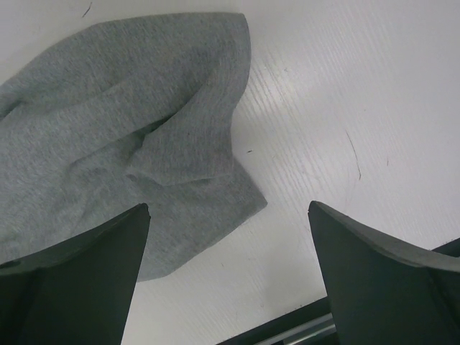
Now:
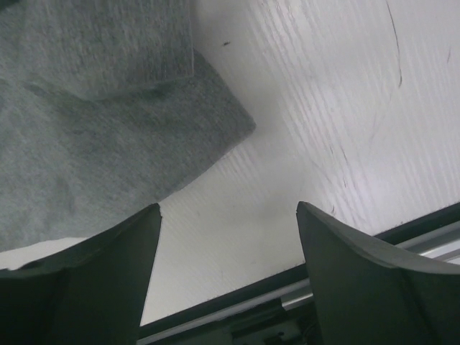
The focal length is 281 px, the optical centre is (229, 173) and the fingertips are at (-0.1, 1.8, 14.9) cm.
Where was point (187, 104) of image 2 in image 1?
[221, 187]
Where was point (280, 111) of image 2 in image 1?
[283, 193]
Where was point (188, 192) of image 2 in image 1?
[217, 248]
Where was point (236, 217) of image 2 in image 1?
[250, 267]
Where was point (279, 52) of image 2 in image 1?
[282, 157]
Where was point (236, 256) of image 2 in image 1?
[248, 300]
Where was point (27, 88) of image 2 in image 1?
[128, 176]
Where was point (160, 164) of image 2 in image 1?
[199, 227]
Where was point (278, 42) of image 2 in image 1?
[282, 152]
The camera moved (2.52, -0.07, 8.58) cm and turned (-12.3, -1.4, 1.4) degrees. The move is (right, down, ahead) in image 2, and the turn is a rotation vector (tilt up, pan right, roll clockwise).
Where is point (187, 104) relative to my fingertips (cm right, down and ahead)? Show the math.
In image 1: (221, 187)
Lens distortion: small
Without the rotation = (221, 187) rotated by (12.3, 1.4, -1.4) degrees = (227, 126)
Disparity in x = 227 - 187 = 40 px
Pixels from centre = 227 - 229 = -2 px
Depth = (focal length · move right - pixels from centre · move ahead) / disparity = (281 · 2.52 - (-2) · 8.58) / 40 = (708.12 - (-17.16)) / 40 = 725.28 / 40 = 18.1 cm
Right of the camera = (x - centre x) · depth / focal length = (187 - 229) · 18.1 / 281 = -2.7 cm
Down from the camera = (y - centre y) · depth / focal length = (104 - 173) · 18.1 / 281 = -4.4 cm
From the fingertips = (right, down, depth) - fingertips = (-2.7, -4.4, 18.1) - (-0.1, 1.8, 14.9) = (-2.6, -6.2, 3.2) cm
Between the fingers? no
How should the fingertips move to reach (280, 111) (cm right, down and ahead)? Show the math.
In image 1: (283, 193)
Lens distortion: small
Without the rotation = (283, 193) rotated by (12.3, 1.4, -1.4) degrees = (290, 131)
Disparity in y = 131 - 111 = 20 px
Pixels from centre = 131 - 173 = -42 px
Depth = (focal length · move down - pixels from centre · move ahead) / disparity = (281 · (-0.07) - (-42) · 8.58) / 20 = (-19.67 - (-360.36)) / 20 = 340.69 / 20 = 17.0 cm
Right of the camera = (x - centre x) · depth / focal length = (280 - 229) · 17.0 / 281 = 3.1 cm
Down from the camera = (y - centre y) · depth / focal length = (111 - 173) · 17.0 / 281 = -3.8 cm
From the fingertips = (right, down, depth) - fingertips = (3.1, -3.8, 17.0) - (-0.1, 1.8, 14.9) = (3.2, -5.6, 2.1) cm
Between the fingers? no
